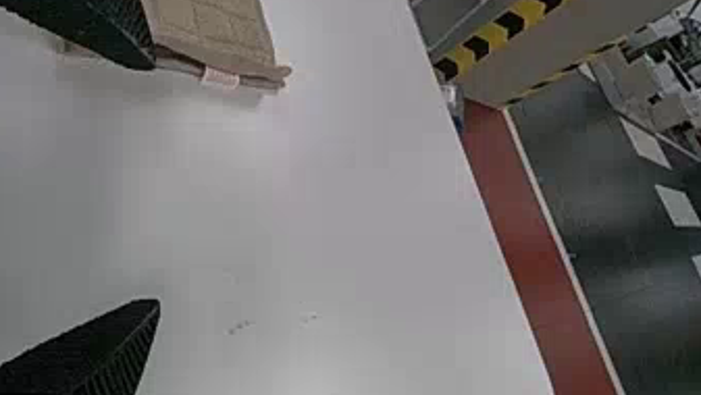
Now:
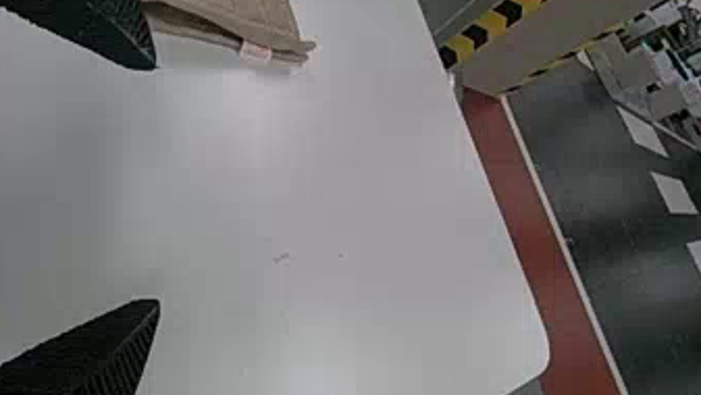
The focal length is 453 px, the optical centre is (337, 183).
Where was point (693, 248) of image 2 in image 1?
[698, 262]
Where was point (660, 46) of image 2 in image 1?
[662, 58]
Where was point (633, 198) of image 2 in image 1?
[636, 211]
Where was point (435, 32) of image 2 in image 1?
[434, 45]
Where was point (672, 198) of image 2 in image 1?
[676, 211]
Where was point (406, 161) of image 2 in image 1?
[394, 195]
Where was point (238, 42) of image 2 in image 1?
[199, 68]
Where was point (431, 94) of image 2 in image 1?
[424, 118]
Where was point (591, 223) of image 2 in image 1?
[593, 237]
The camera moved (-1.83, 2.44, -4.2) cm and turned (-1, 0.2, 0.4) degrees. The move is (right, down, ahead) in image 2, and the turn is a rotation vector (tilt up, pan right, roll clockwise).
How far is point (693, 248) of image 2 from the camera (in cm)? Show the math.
Match in image 1: (698, 262)
Lens distortion: small
Without the rotation = (698, 262) rotated by (1, -0.2, -0.4) degrees = (695, 251)
Parallax in y = 251 − 248 = 3 px, too small to triangulate
Depth by eye ≈ 534.4 cm
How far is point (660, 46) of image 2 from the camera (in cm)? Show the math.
Match in image 1: (662, 58)
Lens distortion: small
Without the rotation = (662, 58) rotated by (1, -0.2, -0.4) degrees = (660, 48)
Parallax in y = 48 − 46 = 2 px, too small to triangulate
Depth by eye ≈ 794.1 cm
